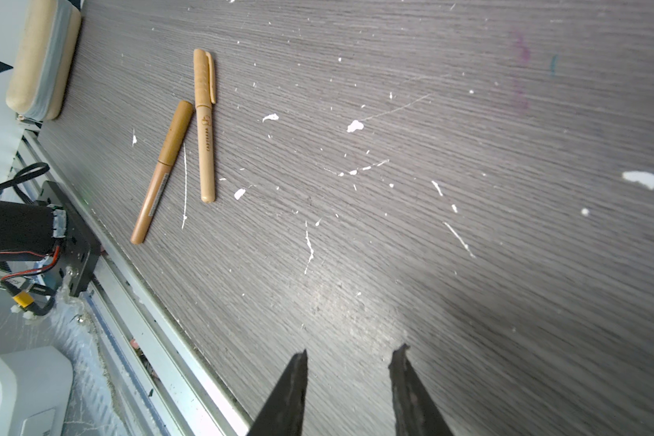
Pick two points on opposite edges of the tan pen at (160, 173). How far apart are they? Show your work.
Physical size ≈ 13.8 cm
Edges: (135, 244), (187, 101)
Size in pixels = √((187 − 135)² + (244 − 101)²) = 152 px
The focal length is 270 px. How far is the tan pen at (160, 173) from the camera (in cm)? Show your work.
Depth = focal length × physical size ÷ size in pixels = 270 × 13.8 ÷ 152 = 24.5 cm
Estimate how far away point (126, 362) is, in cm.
24.5
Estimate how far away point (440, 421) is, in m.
0.063
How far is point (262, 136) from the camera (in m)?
0.208
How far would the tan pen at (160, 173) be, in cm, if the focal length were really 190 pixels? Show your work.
Depth = focal length × physical size ÷ size in pixels = 190 × 13.8 ÷ 152 = 17.2 cm
